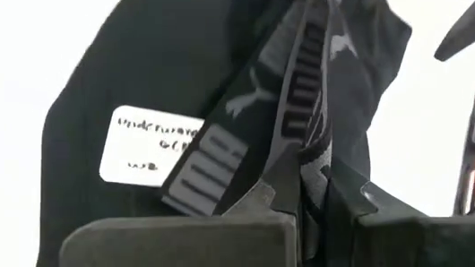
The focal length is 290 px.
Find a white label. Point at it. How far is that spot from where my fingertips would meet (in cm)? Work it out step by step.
Where the fingertips would meet: pixel (306, 159), depth ≈ 11.0 cm
White label: pixel (150, 133), depth ≈ 15.2 cm
Ahead = object depth - fingertip depth = 15.2 - 11.0 = 4.2 cm
Right of the fingertips ≈ -7.8 cm
Down from the fingertips ≈ -0.6 cm
Distance = √(ahead² + right² + down²) = √(4.2² + (-7.8)² + (-0.6)²) = 8.9 cm
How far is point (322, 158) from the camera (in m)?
0.092
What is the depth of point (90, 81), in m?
0.142
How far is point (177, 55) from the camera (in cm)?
16.5
